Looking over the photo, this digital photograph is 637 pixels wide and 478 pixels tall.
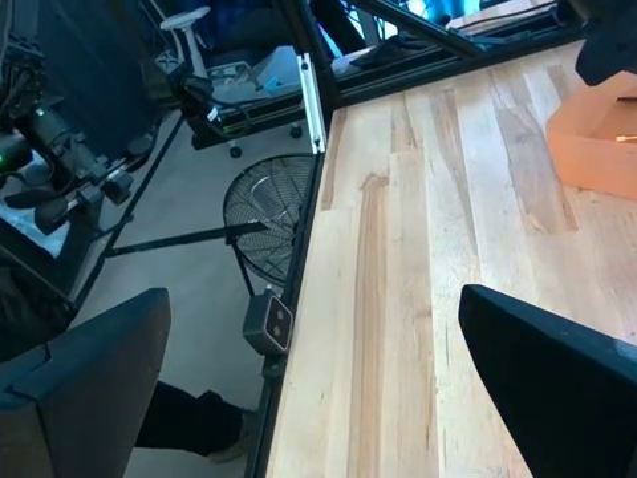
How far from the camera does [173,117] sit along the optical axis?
3.337 m

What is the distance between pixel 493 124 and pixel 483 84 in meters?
0.097

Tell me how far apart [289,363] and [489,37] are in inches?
21.52

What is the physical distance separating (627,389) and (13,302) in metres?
2.166

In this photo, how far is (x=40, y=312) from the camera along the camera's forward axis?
185.3 cm

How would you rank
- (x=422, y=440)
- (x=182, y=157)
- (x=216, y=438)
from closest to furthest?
(x=422, y=440)
(x=216, y=438)
(x=182, y=157)

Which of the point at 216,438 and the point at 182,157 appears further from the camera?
the point at 182,157

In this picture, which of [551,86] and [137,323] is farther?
[551,86]

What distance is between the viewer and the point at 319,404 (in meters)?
0.390

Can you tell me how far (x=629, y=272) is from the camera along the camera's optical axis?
0.372 meters

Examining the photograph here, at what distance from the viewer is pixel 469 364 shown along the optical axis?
36.7 cm

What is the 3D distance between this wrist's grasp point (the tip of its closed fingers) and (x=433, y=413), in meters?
0.283

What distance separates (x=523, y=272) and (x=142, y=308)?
386mm

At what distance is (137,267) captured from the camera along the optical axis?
83.64 inches

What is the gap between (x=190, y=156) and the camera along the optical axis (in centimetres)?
276.0

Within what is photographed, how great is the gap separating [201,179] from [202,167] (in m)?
0.129

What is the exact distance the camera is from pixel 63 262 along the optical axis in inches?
87.54

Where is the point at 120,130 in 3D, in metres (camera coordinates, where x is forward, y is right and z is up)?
(2.891, -1.377, 0.749)

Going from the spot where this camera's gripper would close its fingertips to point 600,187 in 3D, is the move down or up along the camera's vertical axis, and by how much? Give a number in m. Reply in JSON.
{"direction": "up", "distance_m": 0.066}

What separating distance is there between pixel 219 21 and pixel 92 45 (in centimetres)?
123.5

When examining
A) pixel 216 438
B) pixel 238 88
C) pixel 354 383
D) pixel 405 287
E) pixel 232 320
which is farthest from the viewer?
pixel 238 88

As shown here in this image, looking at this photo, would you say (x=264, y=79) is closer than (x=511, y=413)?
No

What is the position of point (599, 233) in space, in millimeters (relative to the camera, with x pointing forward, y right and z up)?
(405, 249, 5)

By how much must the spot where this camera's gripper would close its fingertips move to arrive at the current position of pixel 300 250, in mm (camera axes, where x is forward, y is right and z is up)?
(423, -25, 4)

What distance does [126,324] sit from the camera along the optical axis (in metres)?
0.080

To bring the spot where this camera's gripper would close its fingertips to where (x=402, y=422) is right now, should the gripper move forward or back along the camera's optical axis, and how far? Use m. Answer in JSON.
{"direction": "forward", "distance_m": 0.244}

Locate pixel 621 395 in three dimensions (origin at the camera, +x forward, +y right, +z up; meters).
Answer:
(0.068, 0.045, -0.023)
